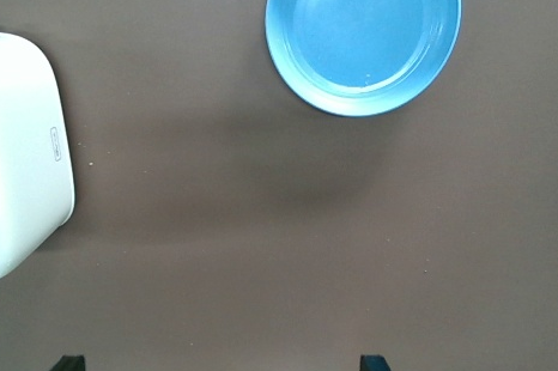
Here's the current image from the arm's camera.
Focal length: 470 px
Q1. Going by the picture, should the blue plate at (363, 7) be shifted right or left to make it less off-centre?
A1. left

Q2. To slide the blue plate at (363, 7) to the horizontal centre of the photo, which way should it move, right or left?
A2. left

